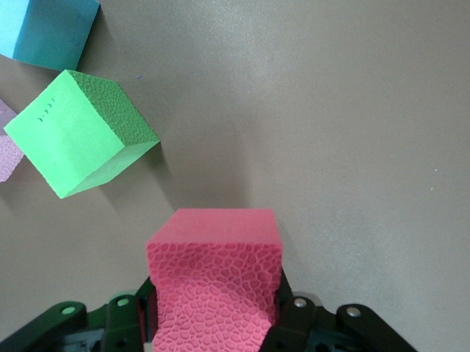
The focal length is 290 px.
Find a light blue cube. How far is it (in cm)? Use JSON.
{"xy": [45, 33], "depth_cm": 18.9}
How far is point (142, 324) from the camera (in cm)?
10.3
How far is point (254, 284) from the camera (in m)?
0.13
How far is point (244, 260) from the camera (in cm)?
12.6
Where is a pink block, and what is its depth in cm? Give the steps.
Pixel: (214, 259)
Edges: (151, 280), (279, 280)
Span in the image = 279 - 151 = 128 px
Actual span: about 5.9 cm
Distance from the camera = focal length * actual span / span in the image = 290 * 5.9 / 128 = 13.4 cm
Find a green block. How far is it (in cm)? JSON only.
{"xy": [82, 131], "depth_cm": 18.3}
